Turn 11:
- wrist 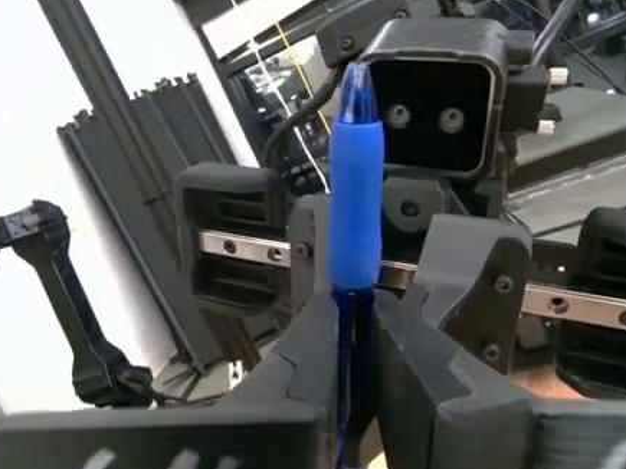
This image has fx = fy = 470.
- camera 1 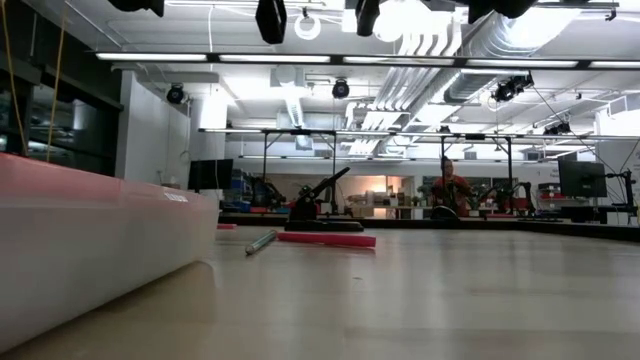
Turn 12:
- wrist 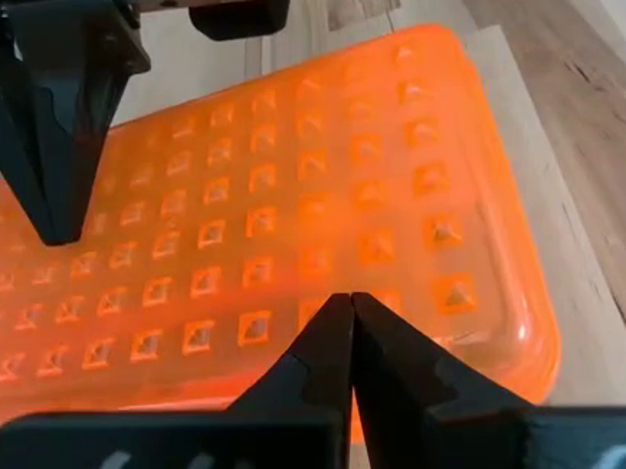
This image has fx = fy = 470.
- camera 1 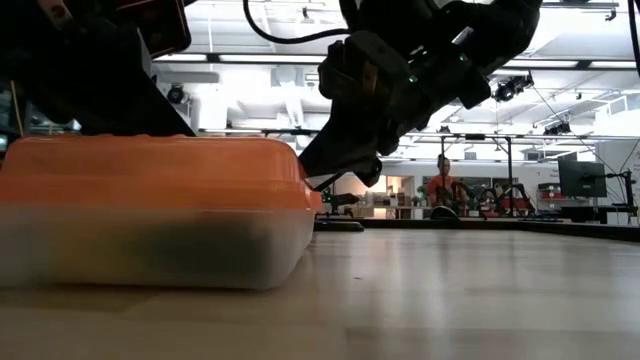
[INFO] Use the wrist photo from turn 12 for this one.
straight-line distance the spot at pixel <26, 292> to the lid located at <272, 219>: 3 inches
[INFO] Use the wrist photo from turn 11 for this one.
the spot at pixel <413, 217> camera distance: 6 inches
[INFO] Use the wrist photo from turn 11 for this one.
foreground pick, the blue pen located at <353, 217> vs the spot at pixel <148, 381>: the blue pen located at <353, 217>
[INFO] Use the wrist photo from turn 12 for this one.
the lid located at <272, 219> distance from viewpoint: 5 inches
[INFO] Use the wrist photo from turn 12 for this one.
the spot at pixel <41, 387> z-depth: 5 inches
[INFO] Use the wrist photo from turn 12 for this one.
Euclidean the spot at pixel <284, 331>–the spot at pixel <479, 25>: 7 inches
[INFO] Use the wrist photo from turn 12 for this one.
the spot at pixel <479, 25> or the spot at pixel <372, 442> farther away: the spot at pixel <479, 25>
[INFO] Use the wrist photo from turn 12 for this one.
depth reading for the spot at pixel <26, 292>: 6 inches
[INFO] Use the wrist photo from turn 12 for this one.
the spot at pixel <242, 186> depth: 5 inches
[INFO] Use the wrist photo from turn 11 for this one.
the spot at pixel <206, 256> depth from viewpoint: 7 inches
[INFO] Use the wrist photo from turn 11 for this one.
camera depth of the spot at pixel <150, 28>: 129 inches
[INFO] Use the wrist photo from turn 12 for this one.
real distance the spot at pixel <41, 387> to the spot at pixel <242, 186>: 3 inches
